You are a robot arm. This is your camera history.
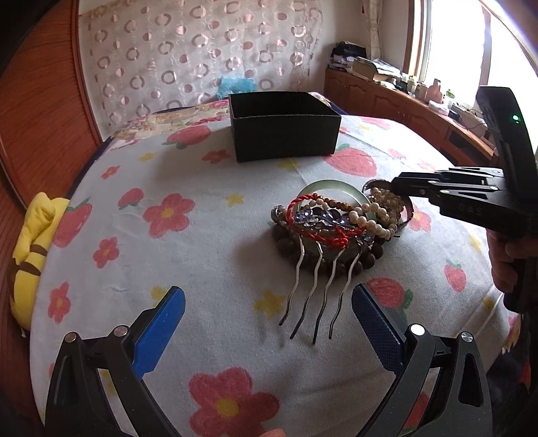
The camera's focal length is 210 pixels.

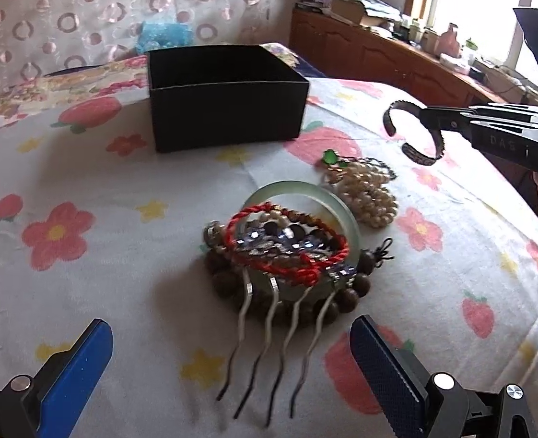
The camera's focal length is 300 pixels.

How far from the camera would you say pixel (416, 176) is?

Approximately 25.6 centimetres

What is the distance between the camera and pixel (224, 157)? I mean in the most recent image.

Approximately 22.8 centimetres

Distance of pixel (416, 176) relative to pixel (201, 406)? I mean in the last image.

Approximately 25.7 centimetres

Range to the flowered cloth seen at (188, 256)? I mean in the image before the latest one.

Approximately 15.3 centimetres

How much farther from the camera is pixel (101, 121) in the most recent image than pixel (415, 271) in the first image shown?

10.9 centimetres

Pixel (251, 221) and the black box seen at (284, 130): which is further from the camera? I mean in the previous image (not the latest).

The black box seen at (284, 130)

